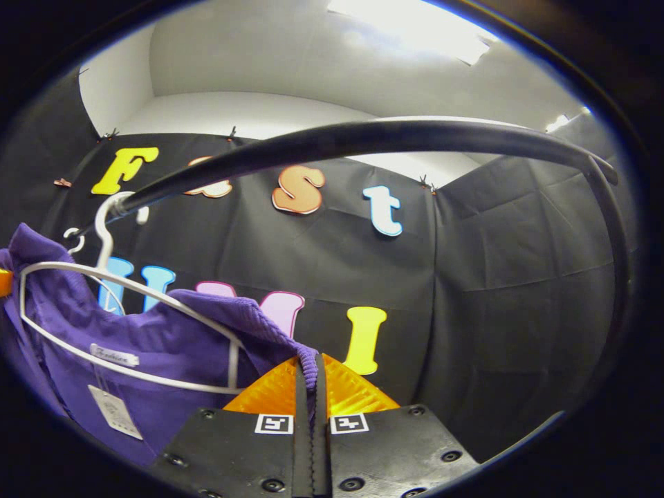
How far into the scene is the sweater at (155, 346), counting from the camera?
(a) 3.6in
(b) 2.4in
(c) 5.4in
c

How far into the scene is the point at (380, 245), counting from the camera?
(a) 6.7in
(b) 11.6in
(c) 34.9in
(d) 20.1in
c

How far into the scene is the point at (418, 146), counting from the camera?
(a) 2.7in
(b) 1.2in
a

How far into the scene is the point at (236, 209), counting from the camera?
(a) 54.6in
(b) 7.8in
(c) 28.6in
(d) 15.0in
c

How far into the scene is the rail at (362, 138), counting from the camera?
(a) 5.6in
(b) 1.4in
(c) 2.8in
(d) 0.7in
c

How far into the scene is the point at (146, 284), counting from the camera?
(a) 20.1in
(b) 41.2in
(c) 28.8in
a

